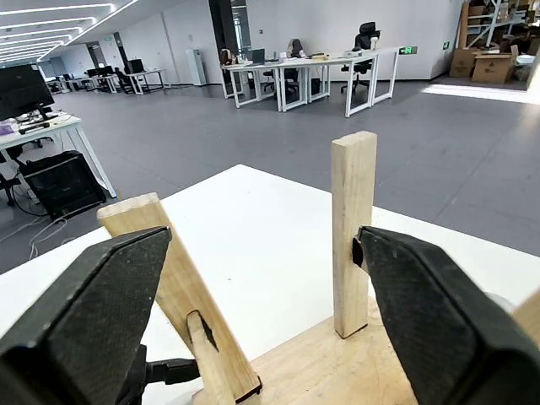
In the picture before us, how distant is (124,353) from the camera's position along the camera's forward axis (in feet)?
0.24

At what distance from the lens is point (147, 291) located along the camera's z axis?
0.08 m

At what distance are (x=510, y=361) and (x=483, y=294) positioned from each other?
0.02 m

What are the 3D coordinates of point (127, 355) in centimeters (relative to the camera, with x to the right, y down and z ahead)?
(-4.0, 4.0, 7.5)

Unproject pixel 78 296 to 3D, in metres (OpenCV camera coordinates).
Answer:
(-0.045, 0.019, 0.062)

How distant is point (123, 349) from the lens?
73mm

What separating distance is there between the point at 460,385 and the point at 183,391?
11.08 inches

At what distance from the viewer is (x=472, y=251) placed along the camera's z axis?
390 mm

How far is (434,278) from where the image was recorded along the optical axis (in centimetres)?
6.0

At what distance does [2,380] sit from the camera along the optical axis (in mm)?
59

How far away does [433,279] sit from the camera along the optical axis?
0.06 meters

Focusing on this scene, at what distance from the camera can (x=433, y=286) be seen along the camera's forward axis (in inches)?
2.34

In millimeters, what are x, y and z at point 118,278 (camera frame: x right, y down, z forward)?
(-40, 16, 70)

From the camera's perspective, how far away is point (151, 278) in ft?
0.29
